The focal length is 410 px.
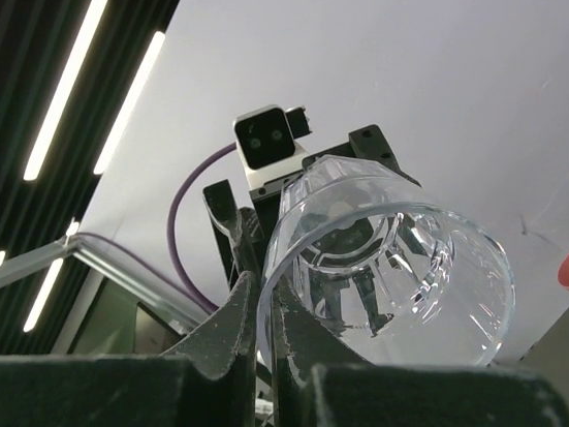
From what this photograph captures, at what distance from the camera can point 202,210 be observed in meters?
0.872

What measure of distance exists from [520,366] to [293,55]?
28.75 inches

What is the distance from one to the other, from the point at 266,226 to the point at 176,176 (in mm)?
622

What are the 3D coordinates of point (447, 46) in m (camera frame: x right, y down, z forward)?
(0.294, -0.302, 0.738)

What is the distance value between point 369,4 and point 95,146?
267.6 centimetres

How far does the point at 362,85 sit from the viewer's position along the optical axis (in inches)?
30.51

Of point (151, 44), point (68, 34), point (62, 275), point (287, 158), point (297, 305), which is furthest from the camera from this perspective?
point (62, 275)

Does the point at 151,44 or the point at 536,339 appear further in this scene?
the point at 151,44

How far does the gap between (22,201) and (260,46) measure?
93.36 inches

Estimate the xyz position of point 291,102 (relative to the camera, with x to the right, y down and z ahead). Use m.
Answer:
(0.014, -0.217, 0.804)

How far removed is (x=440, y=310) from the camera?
178 millimetres

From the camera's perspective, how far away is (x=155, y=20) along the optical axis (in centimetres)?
284.0

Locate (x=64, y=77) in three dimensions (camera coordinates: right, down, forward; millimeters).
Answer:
(-1270, -787, 2309)

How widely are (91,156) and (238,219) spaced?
305.9 cm

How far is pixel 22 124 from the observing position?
2.291m

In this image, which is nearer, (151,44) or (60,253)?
(60,253)

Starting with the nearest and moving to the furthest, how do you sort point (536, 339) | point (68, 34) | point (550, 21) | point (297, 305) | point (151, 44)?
point (297, 305), point (550, 21), point (536, 339), point (68, 34), point (151, 44)

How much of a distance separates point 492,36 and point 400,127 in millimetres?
216

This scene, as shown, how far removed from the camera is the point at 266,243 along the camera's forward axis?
287mm

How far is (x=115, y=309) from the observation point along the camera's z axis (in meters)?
4.176

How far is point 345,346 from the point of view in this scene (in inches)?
3.20

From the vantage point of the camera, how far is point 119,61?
8.859ft

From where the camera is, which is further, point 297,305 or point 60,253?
point 60,253
